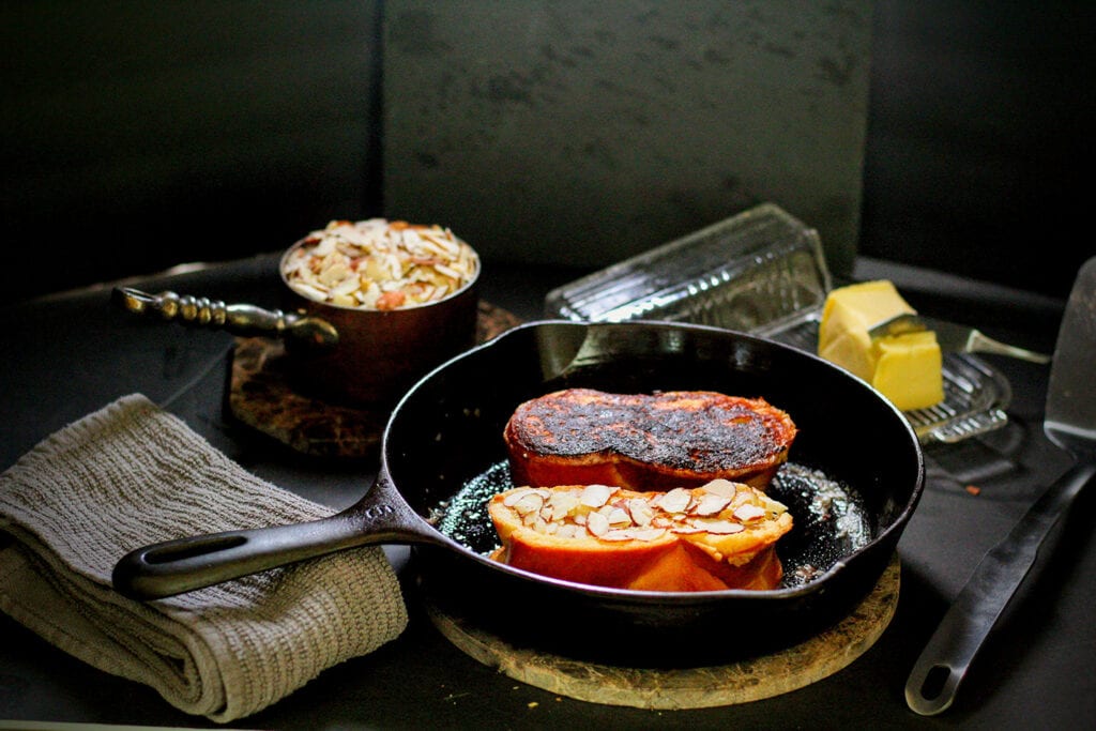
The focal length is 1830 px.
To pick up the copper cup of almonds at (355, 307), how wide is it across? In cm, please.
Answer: 8.4
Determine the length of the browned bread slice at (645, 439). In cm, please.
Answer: 11.7
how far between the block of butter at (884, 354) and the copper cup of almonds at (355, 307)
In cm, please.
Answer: 23.8
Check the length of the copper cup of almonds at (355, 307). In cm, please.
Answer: 15.9
